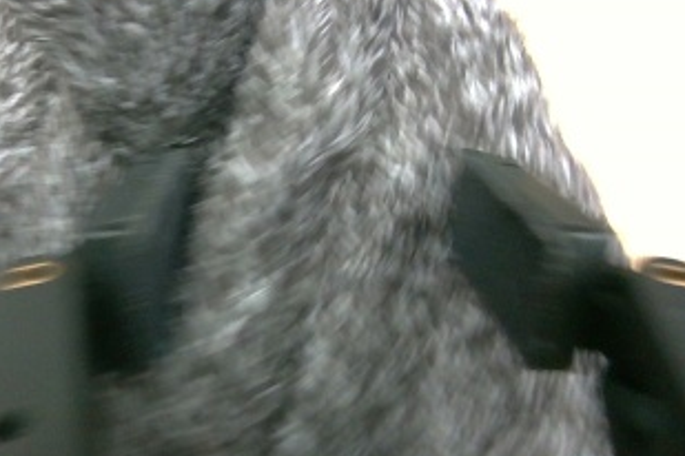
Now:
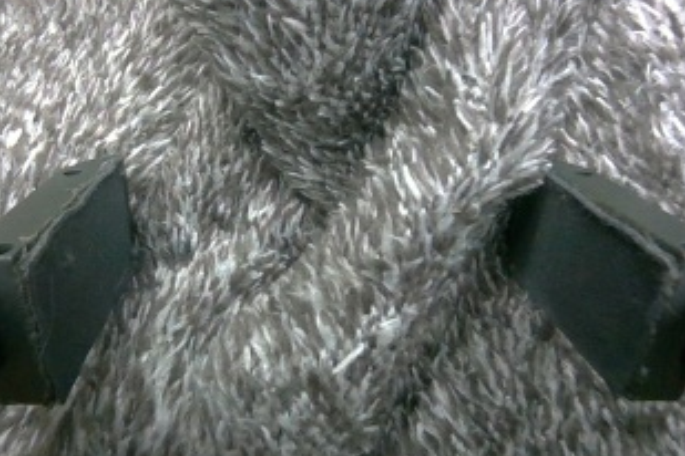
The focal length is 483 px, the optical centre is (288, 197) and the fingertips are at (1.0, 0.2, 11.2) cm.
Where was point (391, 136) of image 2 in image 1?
[233, 130]
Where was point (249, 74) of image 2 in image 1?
[98, 78]
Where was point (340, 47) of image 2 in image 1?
[182, 49]
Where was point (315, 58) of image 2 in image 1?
[161, 60]
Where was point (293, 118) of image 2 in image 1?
[146, 118]
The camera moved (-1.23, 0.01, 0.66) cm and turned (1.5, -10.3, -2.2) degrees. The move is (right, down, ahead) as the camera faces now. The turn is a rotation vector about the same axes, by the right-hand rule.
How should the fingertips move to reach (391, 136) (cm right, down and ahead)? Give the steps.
Same point in image 1: (233, 130)
Lens distortion: small
Without the rotation = (233, 130) rotated by (-1.5, 10.3, 2.2) degrees = (322, 143)
Disparity in x = 322 - 391 = -69 px
Pixels from centre = 322 - 288 = 34 px
Depth = (focal length * move right - pixels from centre * move ahead) / disparity = (483 * (-1.23) - 34 * 0.66) / (-69) = (-594.09 - 22.44) / (-69) = -616.53 / (-69) = 8.9 cm
Right of the camera = (x - centre x) * depth / focal length = (391 - 288) * 8.9 / 483 = 1.9 cm
Down from the camera = (y - centre y) * depth / focal length = (136 - 197) * 8.9 / 483 = -1.1 cm
From the fingertips = (right, down, depth) - fingertips = (1.9, -1.1, 8.9) - (1.0, 0.2, 11.2) = (0.9, -1.3, -2.3) cm
Between the fingers? no
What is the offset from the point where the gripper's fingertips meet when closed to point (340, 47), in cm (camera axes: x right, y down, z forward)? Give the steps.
Same point in image 1: (182, 49)
Lens distortion: small
Without the rotation = (182, 49) rotated by (-1.5, 10.3, 2.2) degrees = (276, 64)
Disparity in x = 276 - 340 = -64 px
Pixels from centre = 276 - 288 = -12 px
Depth = (focal length * move right - pixels from centre * move ahead) / disparity = (483 * (-1.23) - (-12) * 0.66) / (-64) = (-594.09 - (-7.92)) / (-64) = -586.17 / (-64) = 9.2 cm
Right of the camera = (x - centre x) * depth / focal length = (340 - 288) * 9.2 / 483 = 1.0 cm
Down from the camera = (y - centre y) * depth / focal length = (47 - 197) * 9.2 / 483 = -2.9 cm
From the fingertips = (right, down, depth) - fingertips = (1.0, -2.9, 9.2) - (1.0, 0.2, 11.2) = (0.0, -3.1, -2.0) cm
Between the fingers? no
